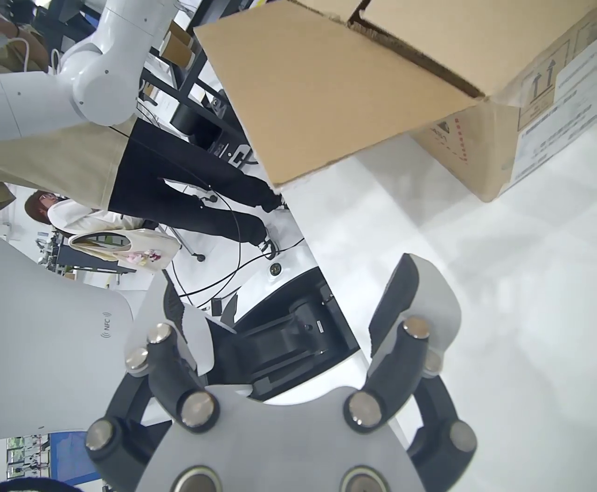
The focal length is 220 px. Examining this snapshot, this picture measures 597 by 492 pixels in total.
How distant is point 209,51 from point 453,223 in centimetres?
30.8

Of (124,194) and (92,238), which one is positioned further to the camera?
(92,238)

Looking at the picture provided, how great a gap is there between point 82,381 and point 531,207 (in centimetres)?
53.7

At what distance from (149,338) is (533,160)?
0.299 m

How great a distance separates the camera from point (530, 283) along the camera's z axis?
0.647 feet

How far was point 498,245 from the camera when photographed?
0.715ft

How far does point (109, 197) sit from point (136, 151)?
171mm

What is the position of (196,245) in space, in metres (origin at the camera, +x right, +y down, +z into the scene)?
(-0.788, -0.011, 1.891)

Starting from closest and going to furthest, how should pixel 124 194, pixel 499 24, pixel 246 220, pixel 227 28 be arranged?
pixel 499 24, pixel 227 28, pixel 124 194, pixel 246 220

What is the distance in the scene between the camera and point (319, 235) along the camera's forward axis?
370 mm

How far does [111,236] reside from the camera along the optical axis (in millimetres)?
1458

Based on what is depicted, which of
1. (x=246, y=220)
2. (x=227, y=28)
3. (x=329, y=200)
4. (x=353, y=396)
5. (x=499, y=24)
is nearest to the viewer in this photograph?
(x=353, y=396)

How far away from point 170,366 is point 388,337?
69 millimetres

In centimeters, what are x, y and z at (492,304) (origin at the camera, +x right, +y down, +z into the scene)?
(20.0, 5.6, 21.5)

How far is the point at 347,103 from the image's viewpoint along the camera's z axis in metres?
0.135

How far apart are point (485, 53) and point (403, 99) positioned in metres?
0.048

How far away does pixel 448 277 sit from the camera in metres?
0.245

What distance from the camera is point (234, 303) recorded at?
100.6cm

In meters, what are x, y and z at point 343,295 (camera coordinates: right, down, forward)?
(0.073, 0.070, 0.324)

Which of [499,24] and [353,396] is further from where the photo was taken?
[499,24]

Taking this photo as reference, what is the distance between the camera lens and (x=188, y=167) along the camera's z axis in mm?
850

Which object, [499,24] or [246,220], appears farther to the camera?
[246,220]

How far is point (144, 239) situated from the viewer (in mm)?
1499
